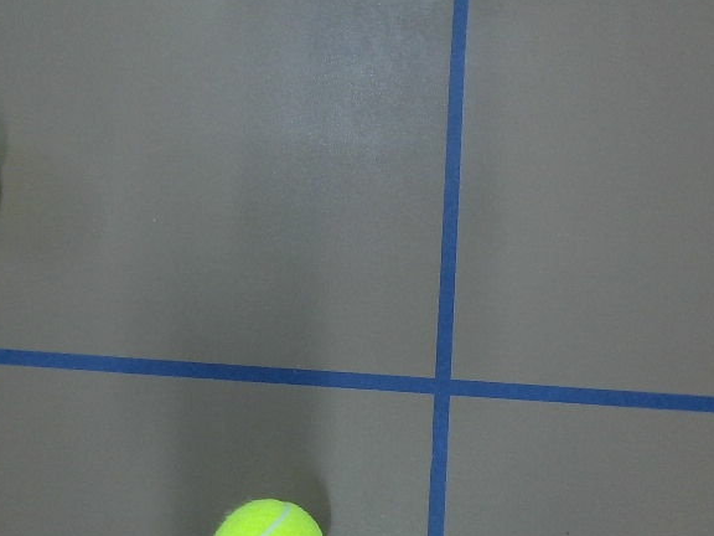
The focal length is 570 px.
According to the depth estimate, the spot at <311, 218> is 15.2 in from the camera.
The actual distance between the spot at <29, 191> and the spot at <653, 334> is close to 16.9 in.
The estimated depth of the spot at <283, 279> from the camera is 15.0 in.
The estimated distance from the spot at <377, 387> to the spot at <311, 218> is 4.7 in.
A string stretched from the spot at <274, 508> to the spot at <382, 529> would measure 3.1 in.
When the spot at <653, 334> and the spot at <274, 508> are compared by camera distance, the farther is the spot at <653, 334>.
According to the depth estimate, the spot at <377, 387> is 14.7 in from the camera.
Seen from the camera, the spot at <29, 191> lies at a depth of 15.1 in.
